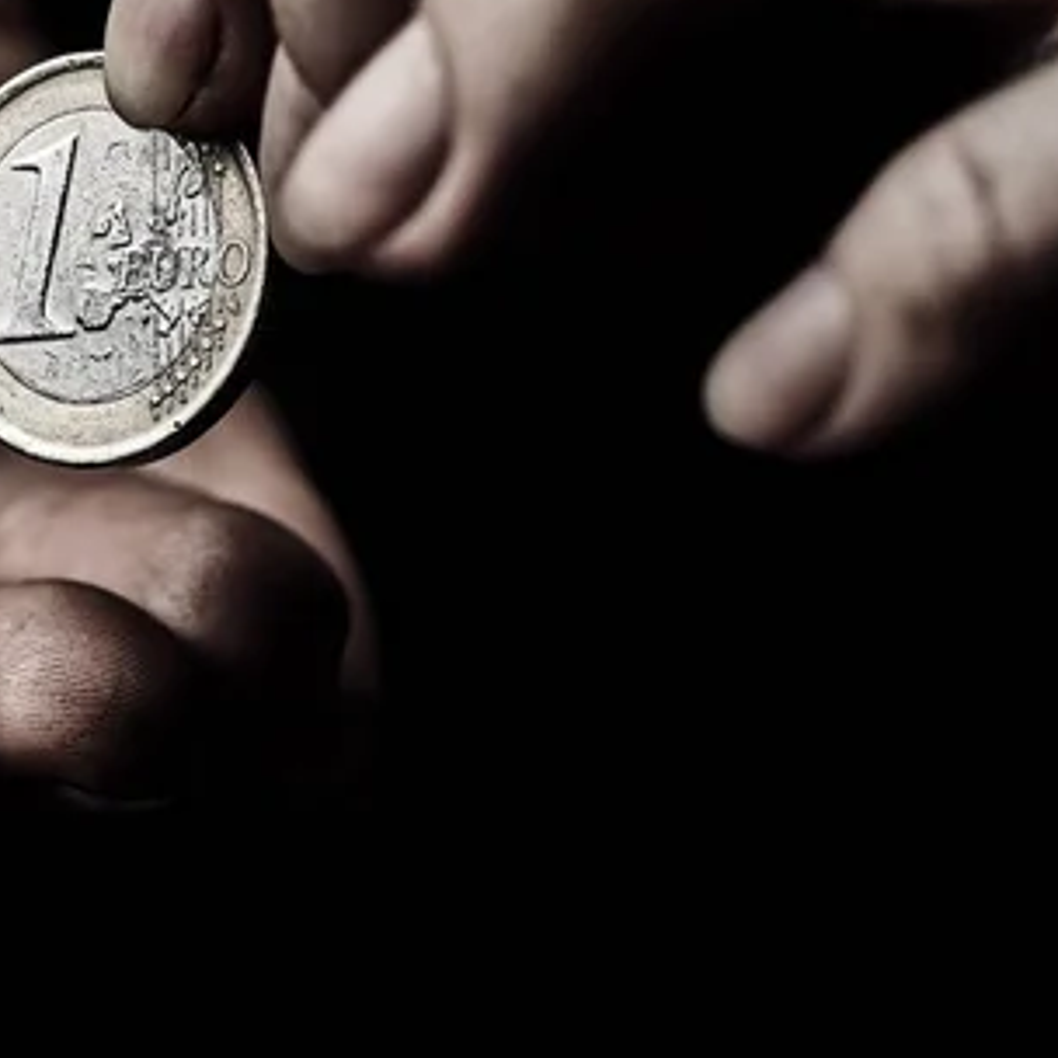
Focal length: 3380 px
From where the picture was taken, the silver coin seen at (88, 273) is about 0.190 m away.
